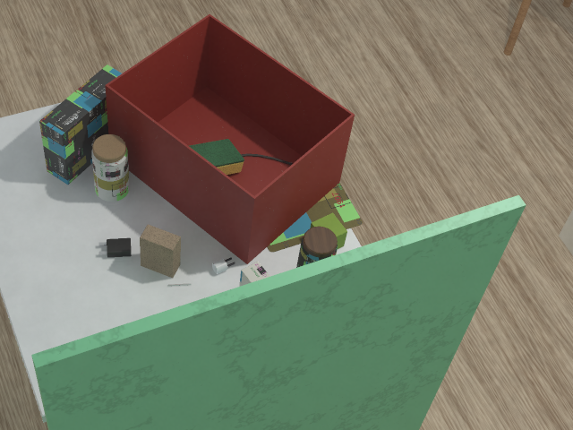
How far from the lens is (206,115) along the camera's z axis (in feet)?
7.414

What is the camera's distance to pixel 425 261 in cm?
148.7

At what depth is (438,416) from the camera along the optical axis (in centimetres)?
268.7

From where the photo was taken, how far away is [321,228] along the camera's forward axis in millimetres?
1922

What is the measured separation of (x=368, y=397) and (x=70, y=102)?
83.7cm

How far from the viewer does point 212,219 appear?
2.022m

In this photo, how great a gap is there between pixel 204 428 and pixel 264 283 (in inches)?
15.08

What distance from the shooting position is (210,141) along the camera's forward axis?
215.4 cm

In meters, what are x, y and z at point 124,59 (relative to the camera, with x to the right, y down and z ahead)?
(-0.540, -0.519, 3.357)

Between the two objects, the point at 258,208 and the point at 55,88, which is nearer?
the point at 258,208

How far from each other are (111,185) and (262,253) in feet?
1.110

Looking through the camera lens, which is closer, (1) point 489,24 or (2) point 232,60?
(2) point 232,60

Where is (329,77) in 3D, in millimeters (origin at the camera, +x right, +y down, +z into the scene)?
(147, -465, 3398)

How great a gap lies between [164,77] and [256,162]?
26.9 cm

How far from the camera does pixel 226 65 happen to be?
86.89 inches

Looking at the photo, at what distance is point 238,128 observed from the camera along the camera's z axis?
88.40 inches

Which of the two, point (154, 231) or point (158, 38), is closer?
point (154, 231)
